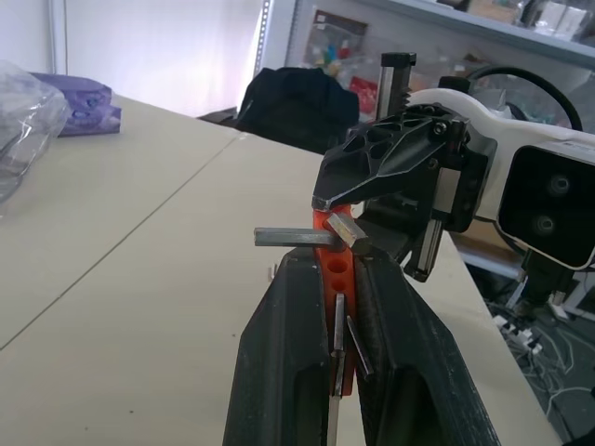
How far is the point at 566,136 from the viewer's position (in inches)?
5.49

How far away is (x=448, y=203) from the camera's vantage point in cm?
15.1

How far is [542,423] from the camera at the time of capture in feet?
0.920

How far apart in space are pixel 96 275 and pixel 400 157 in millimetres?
262

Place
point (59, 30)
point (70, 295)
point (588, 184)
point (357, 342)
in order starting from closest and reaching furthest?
1. point (357, 342)
2. point (588, 184)
3. point (70, 295)
4. point (59, 30)

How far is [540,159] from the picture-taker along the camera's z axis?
0.138 m

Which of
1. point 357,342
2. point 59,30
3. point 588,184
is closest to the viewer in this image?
point 357,342

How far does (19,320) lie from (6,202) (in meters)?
0.159

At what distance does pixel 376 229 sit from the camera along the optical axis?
0.163 metres

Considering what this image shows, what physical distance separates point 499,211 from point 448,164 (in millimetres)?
33

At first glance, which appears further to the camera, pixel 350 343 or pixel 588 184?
pixel 588 184

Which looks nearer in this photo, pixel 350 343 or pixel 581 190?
pixel 350 343

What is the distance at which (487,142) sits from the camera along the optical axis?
148mm

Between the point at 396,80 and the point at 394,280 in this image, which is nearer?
the point at 394,280

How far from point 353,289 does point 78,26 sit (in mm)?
1126

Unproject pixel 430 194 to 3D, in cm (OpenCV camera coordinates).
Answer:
(5.5, -1.2, 15.2)

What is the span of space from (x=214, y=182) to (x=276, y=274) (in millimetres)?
432

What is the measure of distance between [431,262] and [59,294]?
0.254m

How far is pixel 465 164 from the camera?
144mm

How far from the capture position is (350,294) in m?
0.077

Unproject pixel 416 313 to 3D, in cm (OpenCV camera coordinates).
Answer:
(2.2, 1.6, 6.7)

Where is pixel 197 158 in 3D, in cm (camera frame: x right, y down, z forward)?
(-15.1, -9.9, 55.0)

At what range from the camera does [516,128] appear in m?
0.146
